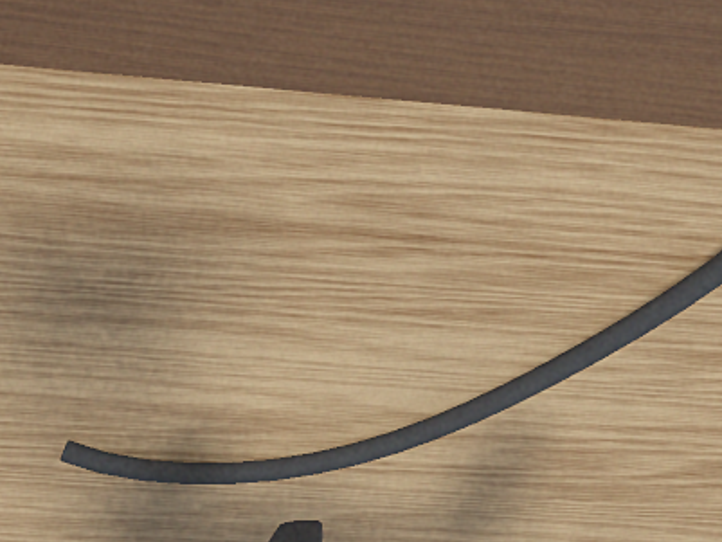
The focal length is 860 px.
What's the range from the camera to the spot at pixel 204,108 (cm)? 18.0 cm.
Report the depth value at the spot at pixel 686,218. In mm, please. 197 mm.
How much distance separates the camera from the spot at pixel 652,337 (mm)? 219 mm.
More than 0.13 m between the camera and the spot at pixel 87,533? Yes.
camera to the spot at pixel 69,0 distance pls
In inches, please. 6.6 in.
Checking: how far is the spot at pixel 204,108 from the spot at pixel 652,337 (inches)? 4.9 in.
